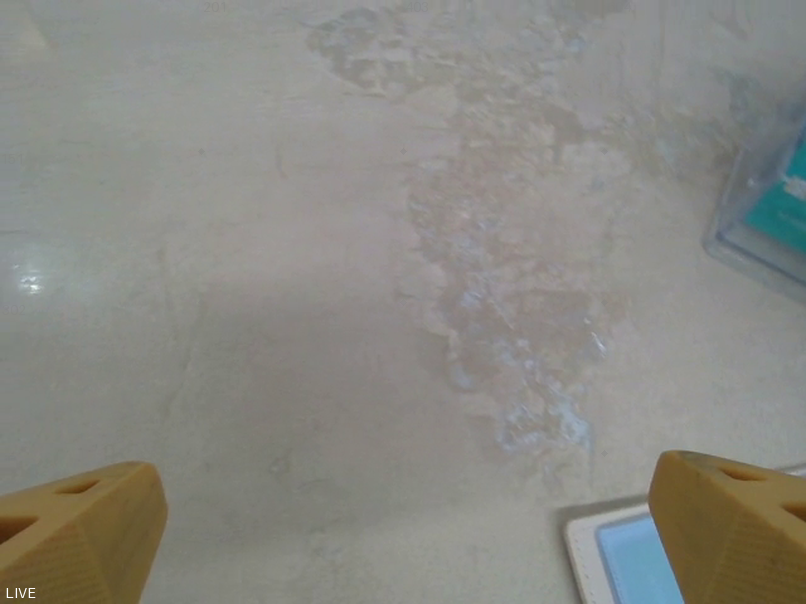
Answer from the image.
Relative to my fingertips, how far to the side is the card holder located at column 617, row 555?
3.3 inches right.

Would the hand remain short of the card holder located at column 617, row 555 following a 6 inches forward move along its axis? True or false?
False.

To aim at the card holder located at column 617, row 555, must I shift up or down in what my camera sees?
Down.

